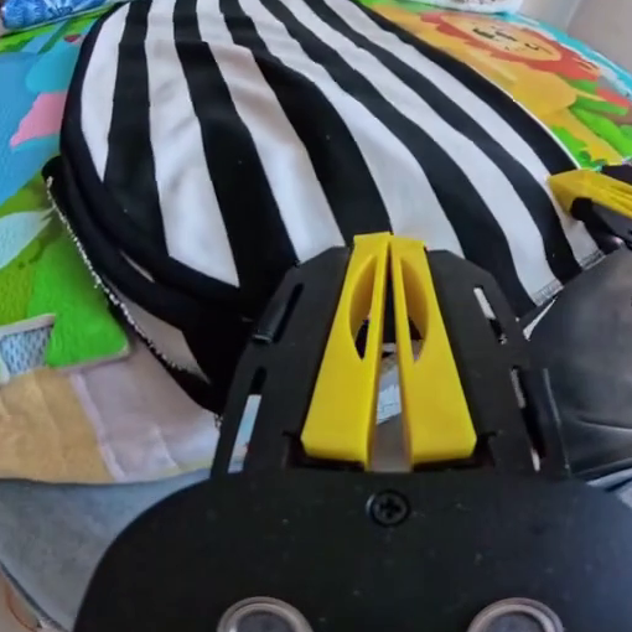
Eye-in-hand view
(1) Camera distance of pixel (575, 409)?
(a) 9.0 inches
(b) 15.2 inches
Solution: b
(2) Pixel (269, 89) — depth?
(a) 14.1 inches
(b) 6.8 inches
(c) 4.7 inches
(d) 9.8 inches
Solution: d
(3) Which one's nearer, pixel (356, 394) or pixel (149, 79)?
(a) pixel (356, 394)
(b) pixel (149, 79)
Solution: a
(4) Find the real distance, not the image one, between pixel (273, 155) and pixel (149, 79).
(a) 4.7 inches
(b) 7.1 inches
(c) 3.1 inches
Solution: b
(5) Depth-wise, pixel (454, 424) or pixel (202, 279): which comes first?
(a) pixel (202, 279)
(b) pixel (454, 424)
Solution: b
